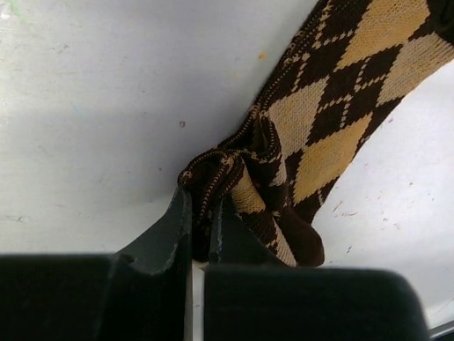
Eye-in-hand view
Q1. Is the gripper lined up with the sock seen at (x=405, y=6) to within 0.044m? Yes or no?
A1. No.

Q2. How far is the sock seen at (x=405, y=6) beyond where the jaws currently end, along the gripper axis in m?
A2. 0.07m.

